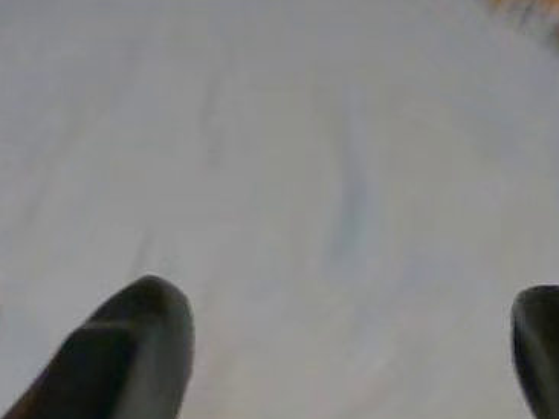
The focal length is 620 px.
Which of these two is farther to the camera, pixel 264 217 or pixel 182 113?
pixel 182 113

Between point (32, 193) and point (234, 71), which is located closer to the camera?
point (32, 193)

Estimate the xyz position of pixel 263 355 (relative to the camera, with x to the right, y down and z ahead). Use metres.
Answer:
(-0.007, 0.062, 0.260)

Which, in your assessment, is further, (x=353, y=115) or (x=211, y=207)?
(x=353, y=115)

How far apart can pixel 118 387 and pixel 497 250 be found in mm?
299

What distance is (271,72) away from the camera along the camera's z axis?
567 mm

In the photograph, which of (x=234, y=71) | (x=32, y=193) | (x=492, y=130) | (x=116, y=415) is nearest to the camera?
(x=116, y=415)

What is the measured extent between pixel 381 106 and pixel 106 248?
0.890 ft

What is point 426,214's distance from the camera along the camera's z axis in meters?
0.364

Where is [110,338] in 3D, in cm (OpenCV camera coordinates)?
(-2.1, 1.6, 7.6)

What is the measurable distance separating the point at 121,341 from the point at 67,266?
0.827 ft

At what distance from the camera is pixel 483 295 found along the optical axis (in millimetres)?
299

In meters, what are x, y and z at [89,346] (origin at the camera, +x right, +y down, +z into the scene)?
(-0.023, 0.017, 0.075)

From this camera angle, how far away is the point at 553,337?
8.6 cm

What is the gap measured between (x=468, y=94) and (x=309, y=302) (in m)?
0.320

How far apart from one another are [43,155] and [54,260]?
0.126 m

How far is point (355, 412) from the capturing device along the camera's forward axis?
23.5 centimetres

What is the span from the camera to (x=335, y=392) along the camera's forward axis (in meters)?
0.244

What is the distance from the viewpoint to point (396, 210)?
36.9 cm

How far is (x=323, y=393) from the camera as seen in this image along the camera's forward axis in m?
0.243

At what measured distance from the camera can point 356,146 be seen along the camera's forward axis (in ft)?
1.455

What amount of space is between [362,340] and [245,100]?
28.7 centimetres

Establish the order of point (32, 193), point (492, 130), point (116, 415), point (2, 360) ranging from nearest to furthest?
point (116, 415), point (2, 360), point (32, 193), point (492, 130)
